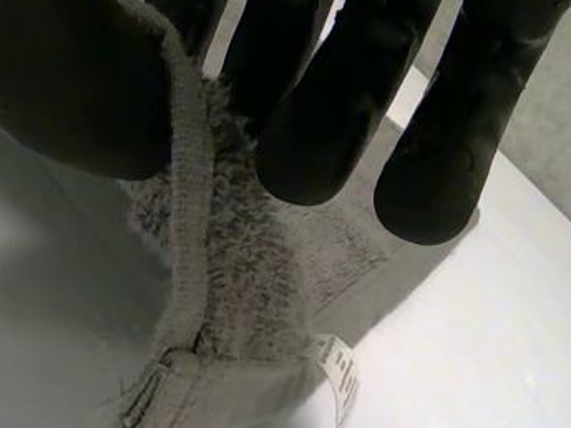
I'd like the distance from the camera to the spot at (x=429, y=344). The spot at (x=429, y=344) sits about 28.6 cm away.
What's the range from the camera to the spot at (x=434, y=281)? 33.4 cm or so.
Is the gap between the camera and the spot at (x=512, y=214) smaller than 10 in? nope
